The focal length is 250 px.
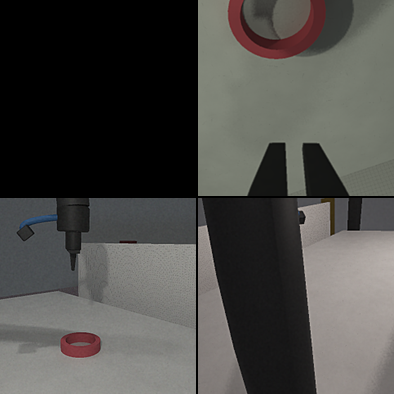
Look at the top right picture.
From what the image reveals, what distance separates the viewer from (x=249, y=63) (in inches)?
12.51

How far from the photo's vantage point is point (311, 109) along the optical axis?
38.3 cm

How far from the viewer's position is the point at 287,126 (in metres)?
0.403

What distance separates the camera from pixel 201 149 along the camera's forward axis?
42.3 cm

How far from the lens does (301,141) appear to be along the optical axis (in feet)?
1.417

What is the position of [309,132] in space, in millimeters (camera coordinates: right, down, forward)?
(21, 55, 417)

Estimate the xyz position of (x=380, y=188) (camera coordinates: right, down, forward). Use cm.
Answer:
(19.4, 20.9, 62.0)

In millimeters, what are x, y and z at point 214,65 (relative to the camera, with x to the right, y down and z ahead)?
(-104, -42, 314)

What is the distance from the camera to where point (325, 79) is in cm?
34.7

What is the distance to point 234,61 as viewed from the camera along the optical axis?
31.3 centimetres

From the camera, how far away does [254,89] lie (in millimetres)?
347

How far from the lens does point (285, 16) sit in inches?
11.04
